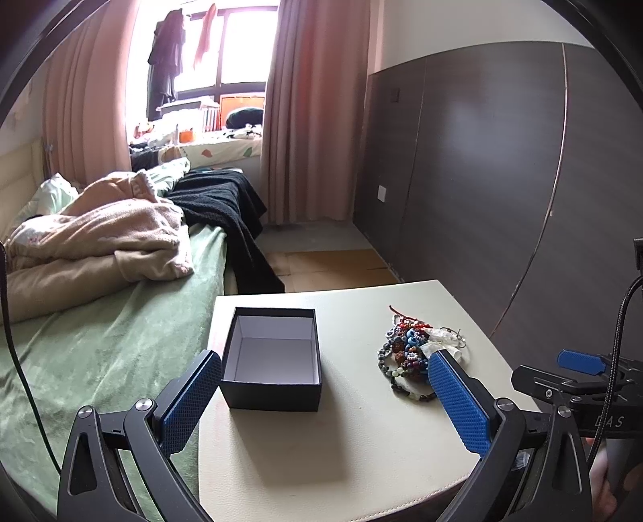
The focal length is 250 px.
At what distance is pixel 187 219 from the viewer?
0.62 metres

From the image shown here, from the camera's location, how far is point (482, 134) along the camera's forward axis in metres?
0.60

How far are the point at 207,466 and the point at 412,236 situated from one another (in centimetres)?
115.8

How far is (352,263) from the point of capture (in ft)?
4.53

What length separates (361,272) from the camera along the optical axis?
51.39 inches

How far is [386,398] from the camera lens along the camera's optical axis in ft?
0.87

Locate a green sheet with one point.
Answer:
(101,341)

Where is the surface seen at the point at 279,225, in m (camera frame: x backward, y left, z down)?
(-1.724, 0.319, -0.389)

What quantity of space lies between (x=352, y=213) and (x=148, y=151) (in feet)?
5.25

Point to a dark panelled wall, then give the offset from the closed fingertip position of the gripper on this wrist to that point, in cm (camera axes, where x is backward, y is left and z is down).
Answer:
[502, 181], offset (-43.7, -54.9, -33.6)

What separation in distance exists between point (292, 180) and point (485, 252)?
1.23 m

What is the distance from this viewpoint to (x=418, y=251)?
42.63 inches

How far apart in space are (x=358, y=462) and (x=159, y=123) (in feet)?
9.07

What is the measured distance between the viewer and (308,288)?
1162mm

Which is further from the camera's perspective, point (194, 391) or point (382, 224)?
point (382, 224)

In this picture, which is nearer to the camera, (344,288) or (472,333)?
(472,333)

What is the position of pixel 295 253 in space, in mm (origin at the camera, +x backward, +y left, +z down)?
(-1443, 167, -154)

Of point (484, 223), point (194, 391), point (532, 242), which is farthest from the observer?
point (484, 223)

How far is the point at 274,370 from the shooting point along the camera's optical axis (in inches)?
11.24
